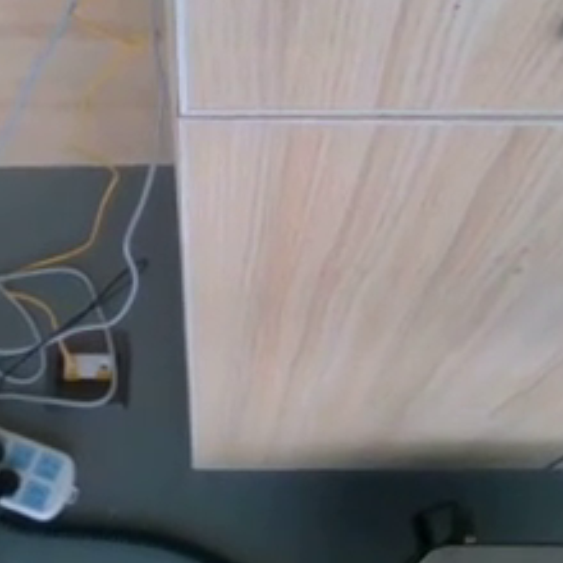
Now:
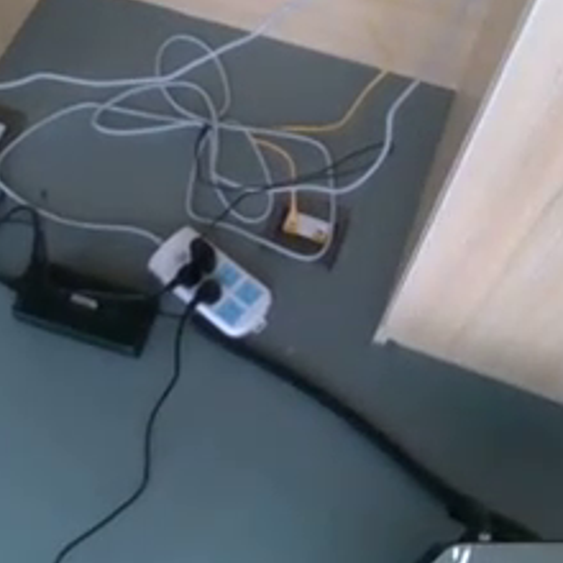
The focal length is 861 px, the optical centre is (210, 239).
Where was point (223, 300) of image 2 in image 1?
[24, 485]
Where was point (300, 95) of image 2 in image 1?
[41, 224]
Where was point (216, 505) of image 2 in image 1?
out of view
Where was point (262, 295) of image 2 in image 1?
[63, 463]
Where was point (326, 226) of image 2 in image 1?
[107, 359]
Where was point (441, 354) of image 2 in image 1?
[262, 467]
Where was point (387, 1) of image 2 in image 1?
[94, 108]
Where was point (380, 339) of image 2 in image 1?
[197, 470]
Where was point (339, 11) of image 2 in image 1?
[50, 129]
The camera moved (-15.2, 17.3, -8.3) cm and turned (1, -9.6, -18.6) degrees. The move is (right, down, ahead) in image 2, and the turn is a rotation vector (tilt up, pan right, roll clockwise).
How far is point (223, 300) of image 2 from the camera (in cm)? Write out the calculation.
Match in image 1: (24, 485)
Lens distortion: small
Without the rotation = (24, 485) rotated by (-1, 9.6, 18.6) degrees = (99, 446)
Shift in y = 446 − 300 = 146 px
Pixels from centre = 446 − 239 = 207 px
Depth = (focal length × move down − pixels from centre × move ahead) ÷ shift = (861 × 17.3 − 207 × (-8.3)) ÷ 146 = (14895.3 − (-1718.1)) ÷ 146 = 16613.4 ÷ 146 = 113.8 cm
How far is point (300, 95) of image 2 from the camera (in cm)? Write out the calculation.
Match in image 1: (41, 224)
Lens distortion: small
Without the rotation = (41, 224) rotated by (-1, 9.6, 18.6) degrees = (196, 210)
Shift in y = 210 − 95 = 115 px
Pixels from centre = 210 − 239 = -29 px
Depth = (focal length × move down − pixels from centre × move ahead) ÷ shift = (861 × 17.3 − (-29) × (-8.3)) ÷ 115 = (14895.3 − 240.7) ÷ 115 = 14654.6 ÷ 115 = 127.4 cm
